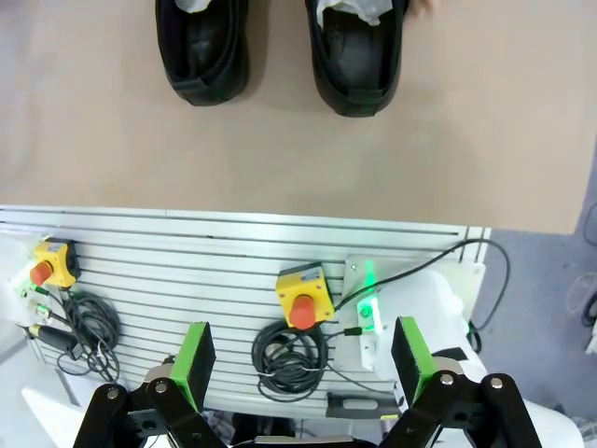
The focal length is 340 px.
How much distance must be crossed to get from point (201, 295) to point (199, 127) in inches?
13.39

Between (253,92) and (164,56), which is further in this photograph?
(253,92)

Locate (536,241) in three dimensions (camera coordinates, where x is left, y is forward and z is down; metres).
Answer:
(-1.075, 1.272, 0.048)

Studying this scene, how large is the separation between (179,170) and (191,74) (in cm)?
13.9

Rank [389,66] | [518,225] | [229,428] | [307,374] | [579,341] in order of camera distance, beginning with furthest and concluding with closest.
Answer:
[579,341] > [229,428] > [307,374] > [518,225] > [389,66]

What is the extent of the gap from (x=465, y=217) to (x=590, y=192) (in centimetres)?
143.8

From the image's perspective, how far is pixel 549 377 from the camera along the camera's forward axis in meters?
1.619

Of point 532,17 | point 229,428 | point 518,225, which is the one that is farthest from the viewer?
point 229,428

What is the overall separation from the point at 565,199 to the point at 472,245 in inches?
7.67

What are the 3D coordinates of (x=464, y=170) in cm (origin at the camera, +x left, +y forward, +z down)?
(-17.9, 33.5, -6.5)

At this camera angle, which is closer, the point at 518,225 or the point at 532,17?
the point at 532,17

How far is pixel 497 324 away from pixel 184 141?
1.669 metres

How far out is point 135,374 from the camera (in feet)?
2.240

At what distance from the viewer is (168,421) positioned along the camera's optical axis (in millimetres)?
80

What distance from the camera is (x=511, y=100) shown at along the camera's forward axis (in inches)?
11.75

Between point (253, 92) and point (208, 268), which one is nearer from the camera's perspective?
point (253, 92)

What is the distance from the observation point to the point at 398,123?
12.66 inches

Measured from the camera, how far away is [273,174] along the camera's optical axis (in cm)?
35.1

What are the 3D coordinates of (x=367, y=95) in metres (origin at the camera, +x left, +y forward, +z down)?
(-0.050, 0.229, -0.097)

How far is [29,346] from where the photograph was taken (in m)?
0.698

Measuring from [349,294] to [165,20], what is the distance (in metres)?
0.462

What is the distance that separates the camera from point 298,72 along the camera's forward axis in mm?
308

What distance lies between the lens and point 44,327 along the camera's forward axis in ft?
2.043
